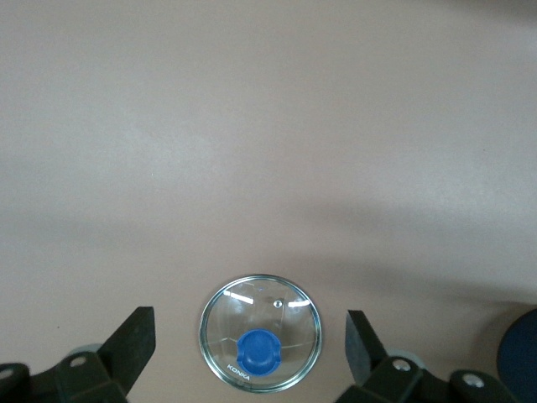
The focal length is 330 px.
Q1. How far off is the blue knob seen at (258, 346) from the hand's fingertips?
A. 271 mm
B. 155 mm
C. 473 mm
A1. A

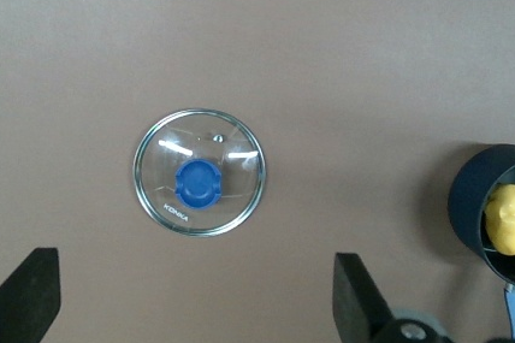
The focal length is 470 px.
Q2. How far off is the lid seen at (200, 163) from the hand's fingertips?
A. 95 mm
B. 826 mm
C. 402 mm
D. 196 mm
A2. C

